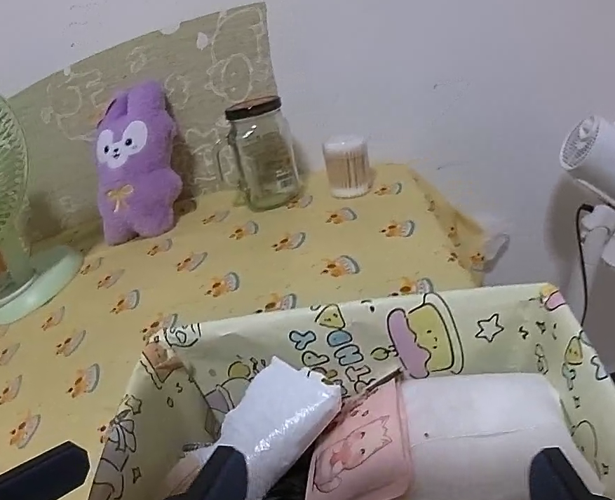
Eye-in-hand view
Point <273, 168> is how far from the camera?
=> About 545 mm from the camera.
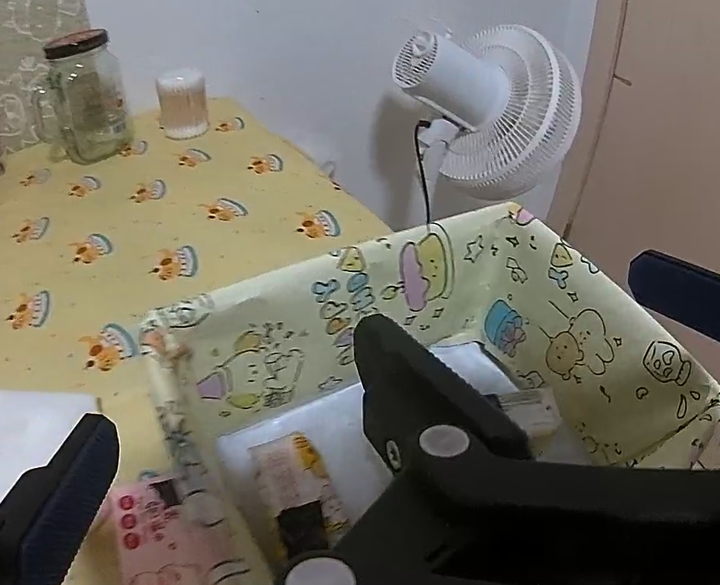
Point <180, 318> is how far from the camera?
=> About 164 mm from the camera.
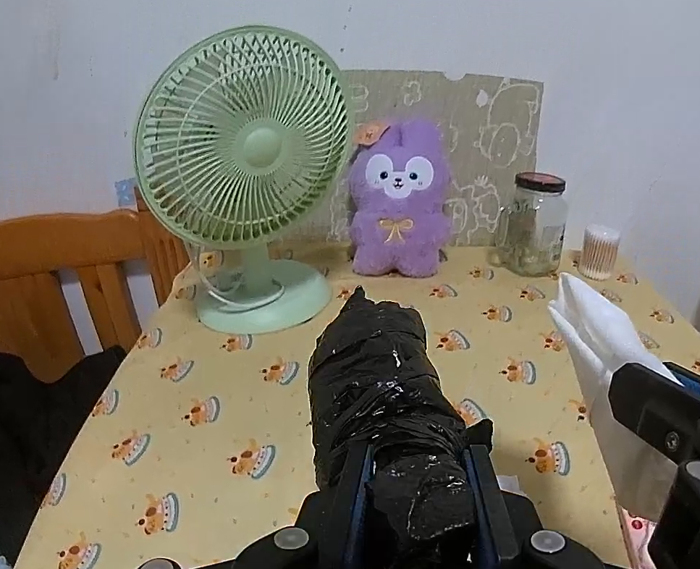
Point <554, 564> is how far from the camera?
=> About 59 mm from the camera.
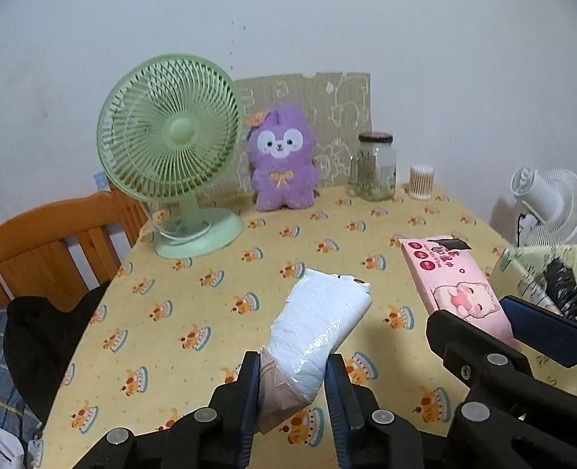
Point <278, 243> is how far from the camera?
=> About 478 mm from the camera.
